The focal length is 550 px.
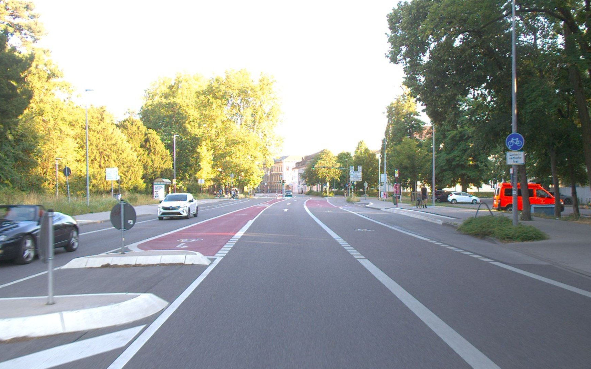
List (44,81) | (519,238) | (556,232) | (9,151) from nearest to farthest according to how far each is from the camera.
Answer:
(519,238) → (556,232) → (9,151) → (44,81)

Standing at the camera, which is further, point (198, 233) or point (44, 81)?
point (44, 81)

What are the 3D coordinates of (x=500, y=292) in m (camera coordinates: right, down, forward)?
(3.24, 1.62, 8.68)

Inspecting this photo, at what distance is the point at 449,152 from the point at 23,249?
217 ft

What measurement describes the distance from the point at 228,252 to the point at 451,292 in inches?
265

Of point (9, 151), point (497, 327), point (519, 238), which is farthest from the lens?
point (9, 151)

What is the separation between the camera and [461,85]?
81.5ft

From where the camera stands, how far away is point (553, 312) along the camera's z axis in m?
7.20

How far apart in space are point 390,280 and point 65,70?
60.7 m

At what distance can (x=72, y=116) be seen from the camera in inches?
2630

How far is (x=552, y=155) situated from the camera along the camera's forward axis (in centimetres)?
2920

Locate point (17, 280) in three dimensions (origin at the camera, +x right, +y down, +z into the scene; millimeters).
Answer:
(-5038, 1664, 10097)

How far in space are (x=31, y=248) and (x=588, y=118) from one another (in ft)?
99.5

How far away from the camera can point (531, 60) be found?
25.4m

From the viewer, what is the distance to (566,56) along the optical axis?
69.3 feet

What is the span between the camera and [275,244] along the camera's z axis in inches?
632

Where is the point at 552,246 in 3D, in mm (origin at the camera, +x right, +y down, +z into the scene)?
(7354, 1691, 15663)

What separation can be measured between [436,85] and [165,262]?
19774 millimetres

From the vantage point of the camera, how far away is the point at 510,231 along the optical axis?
17.8 meters

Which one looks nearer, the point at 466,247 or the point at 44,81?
the point at 466,247

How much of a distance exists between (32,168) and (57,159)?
126 inches

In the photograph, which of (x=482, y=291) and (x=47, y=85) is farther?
(x=47, y=85)

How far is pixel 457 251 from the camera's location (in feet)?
48.3
